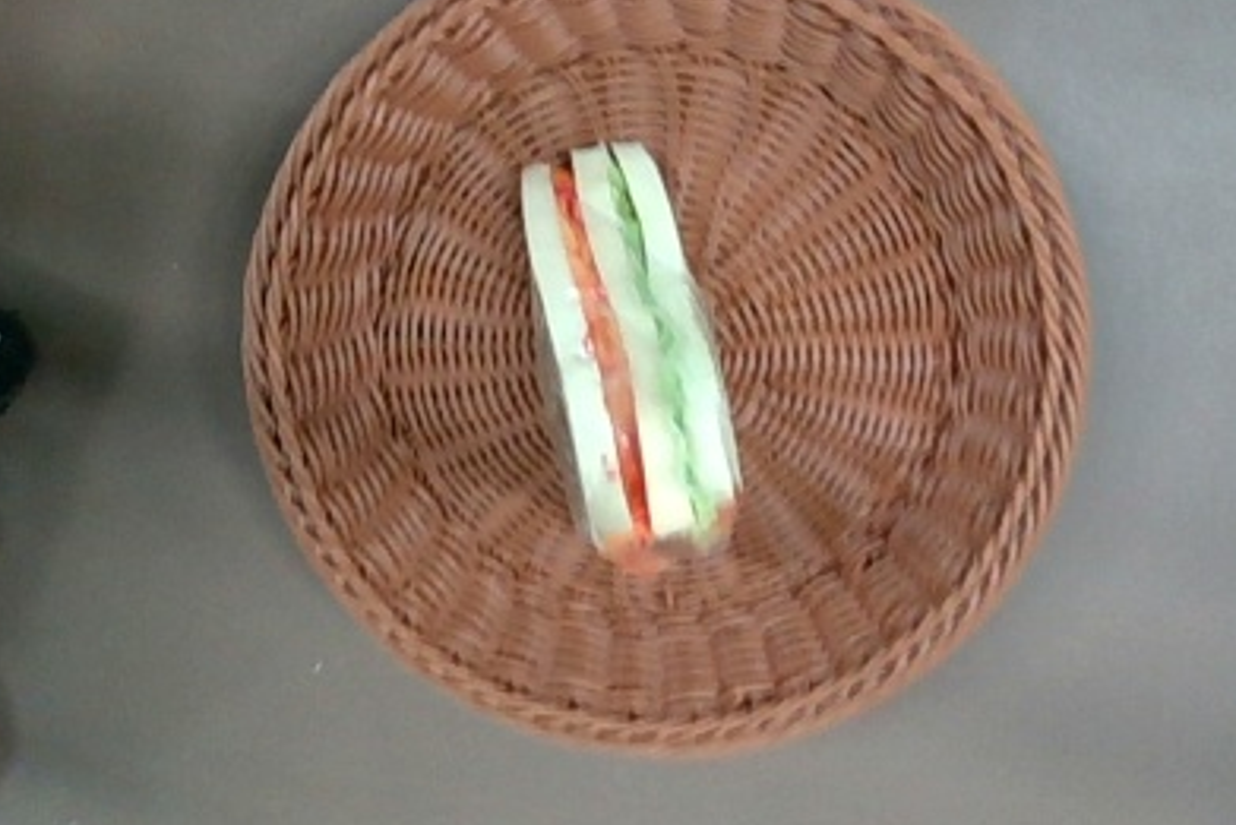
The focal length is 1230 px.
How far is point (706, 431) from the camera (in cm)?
37.6
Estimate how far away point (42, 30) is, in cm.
45.8
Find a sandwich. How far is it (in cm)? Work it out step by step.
Location: (627, 336)
Endpoints: (547, 377), (711, 339)
Size in pixels = sqrt((711 - 547)^2 + (377 - 339)^2) = 168 px
Physical size: about 5.3 cm
Depth = focal length * physical size / size in pixels = 1230 * 5.3 / 168 = 38.8 cm
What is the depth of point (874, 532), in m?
0.473
